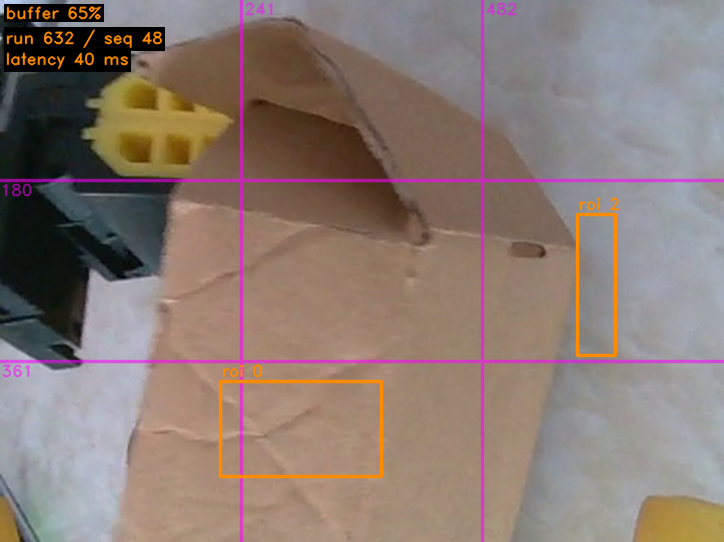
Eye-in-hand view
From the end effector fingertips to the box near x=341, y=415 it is 5 centimeters.
